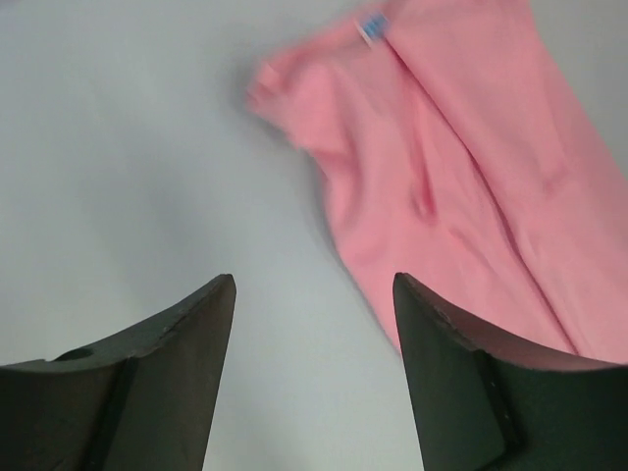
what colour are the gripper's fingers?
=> black
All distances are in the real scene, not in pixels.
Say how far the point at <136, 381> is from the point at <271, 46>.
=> 0.281 meters
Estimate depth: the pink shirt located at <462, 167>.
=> 0.300 meters
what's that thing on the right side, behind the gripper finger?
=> a piece of pink cloth
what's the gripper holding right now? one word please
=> nothing
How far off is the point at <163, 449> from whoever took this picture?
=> 0.080 meters
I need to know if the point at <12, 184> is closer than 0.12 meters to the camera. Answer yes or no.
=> No
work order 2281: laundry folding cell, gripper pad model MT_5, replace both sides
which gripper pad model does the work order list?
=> MT_5
